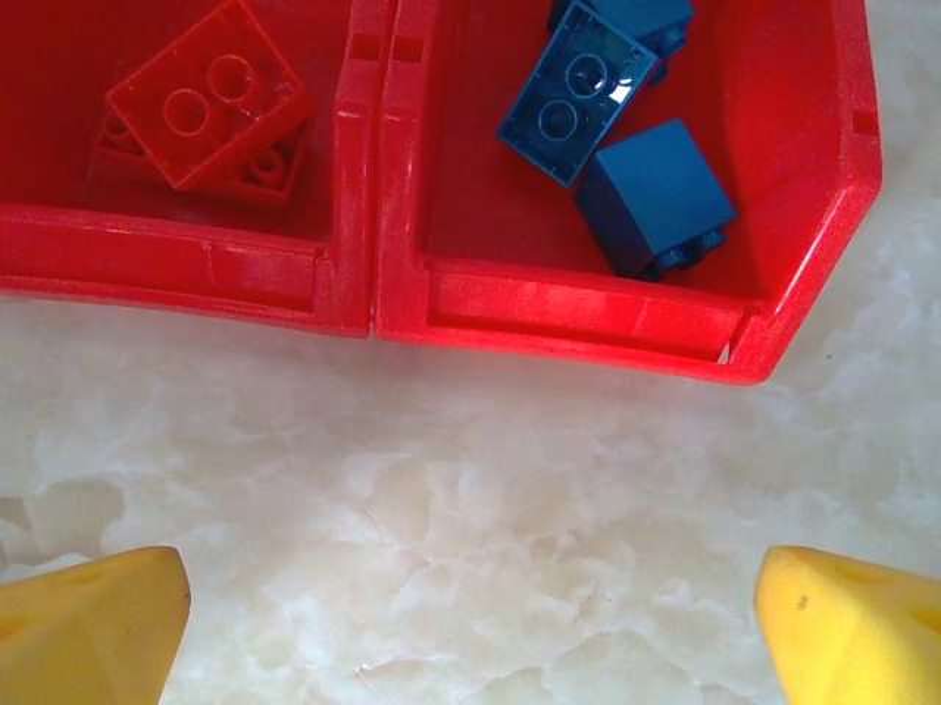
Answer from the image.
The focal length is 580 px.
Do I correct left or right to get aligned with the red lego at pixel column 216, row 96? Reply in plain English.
With the gripper as reference, the red lego at pixel column 216, row 96 sits to the left.
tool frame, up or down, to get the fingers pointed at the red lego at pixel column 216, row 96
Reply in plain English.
In the gripper frame, the vertical direction toward the red lego at pixel column 216, row 96 is up.
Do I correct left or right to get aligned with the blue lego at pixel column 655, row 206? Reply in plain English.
With the gripper as reference, the blue lego at pixel column 655, row 206 sits to the right.
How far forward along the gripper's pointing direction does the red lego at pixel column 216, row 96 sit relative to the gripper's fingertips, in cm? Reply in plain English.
The axial distance from the jaws to the red lego at pixel column 216, row 96 is 11 centimetres.
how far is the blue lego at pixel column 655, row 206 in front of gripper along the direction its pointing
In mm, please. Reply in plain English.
The along-axis distance from the fingertips to the blue lego at pixel column 655, row 206 works out to 114 millimetres.
